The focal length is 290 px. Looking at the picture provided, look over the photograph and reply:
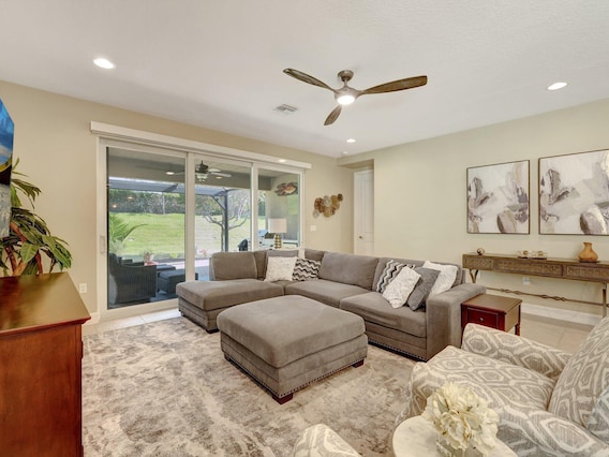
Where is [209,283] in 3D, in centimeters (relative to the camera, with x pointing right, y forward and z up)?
(-121, 362, -70)

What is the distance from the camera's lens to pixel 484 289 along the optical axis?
2950mm

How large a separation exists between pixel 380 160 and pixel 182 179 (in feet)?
12.3

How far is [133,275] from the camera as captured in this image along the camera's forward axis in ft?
12.7

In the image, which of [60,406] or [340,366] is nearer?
[60,406]

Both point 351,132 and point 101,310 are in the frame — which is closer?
point 101,310

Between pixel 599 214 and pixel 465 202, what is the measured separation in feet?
4.98

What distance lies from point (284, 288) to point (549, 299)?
11.8ft

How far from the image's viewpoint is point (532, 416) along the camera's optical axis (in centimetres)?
101

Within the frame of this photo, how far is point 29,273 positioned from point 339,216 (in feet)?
17.4

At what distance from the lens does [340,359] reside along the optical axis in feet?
7.50

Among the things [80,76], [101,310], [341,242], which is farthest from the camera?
[341,242]

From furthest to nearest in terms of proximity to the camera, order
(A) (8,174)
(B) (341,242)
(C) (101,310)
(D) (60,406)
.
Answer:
(B) (341,242)
(C) (101,310)
(A) (8,174)
(D) (60,406)

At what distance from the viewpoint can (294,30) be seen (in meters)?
2.21

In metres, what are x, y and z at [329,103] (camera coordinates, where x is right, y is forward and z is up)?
(0.31, 3.58, 1.55)

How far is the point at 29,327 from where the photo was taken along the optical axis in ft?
3.17

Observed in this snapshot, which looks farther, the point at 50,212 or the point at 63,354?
the point at 50,212

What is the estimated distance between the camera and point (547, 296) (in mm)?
3935

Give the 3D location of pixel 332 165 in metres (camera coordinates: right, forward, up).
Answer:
(0.64, 6.51, 1.42)

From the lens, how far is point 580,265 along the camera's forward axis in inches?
137

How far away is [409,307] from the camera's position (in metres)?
2.80

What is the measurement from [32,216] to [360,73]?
345cm

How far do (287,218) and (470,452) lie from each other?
515cm
